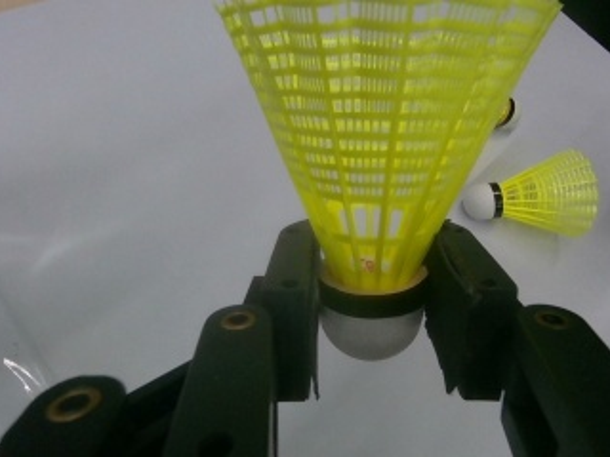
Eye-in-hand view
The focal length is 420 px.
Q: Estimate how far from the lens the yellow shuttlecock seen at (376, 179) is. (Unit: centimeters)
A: It's about 7.3 cm away.
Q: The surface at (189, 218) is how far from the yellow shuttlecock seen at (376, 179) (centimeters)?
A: I'd say 21.0 cm.
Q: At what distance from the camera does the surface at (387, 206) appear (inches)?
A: 3.0 in.
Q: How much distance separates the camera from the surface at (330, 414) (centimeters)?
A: It's 23.2 cm away.
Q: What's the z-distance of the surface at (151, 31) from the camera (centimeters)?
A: It's 31.9 cm away.
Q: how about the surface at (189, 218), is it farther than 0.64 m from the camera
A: no
